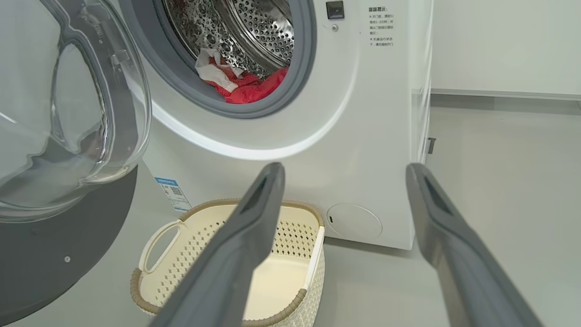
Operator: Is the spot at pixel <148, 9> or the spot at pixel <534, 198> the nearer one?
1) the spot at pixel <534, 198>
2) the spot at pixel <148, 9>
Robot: 2
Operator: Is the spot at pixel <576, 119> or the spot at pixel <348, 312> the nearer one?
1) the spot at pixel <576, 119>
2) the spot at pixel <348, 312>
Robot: 2
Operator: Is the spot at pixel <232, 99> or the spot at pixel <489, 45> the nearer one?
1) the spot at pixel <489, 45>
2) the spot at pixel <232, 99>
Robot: 2
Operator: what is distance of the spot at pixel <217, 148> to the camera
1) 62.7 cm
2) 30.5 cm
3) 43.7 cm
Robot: 1
